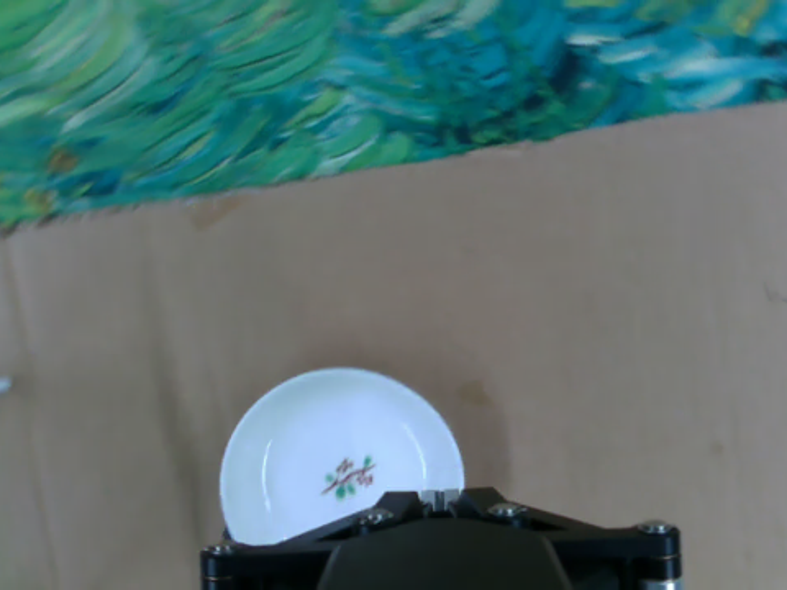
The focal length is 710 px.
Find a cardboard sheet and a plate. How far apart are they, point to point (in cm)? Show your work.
Cardboard sheet: at (632, 285), depth ≈ 33.0 cm
Plate: at (340, 440), depth ≈ 32.4 cm
Offset in the image plane ≈ 15.1 cm
Depth offset = 33.0 - 32.4 = 0.6 cm
Straight-line distance = √(offset in the image plane² + depth offset²) = √(15.1² + 0.6²) = 15.1 cm
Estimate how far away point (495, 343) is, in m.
0.33
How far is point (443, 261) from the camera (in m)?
0.33
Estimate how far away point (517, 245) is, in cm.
32.8
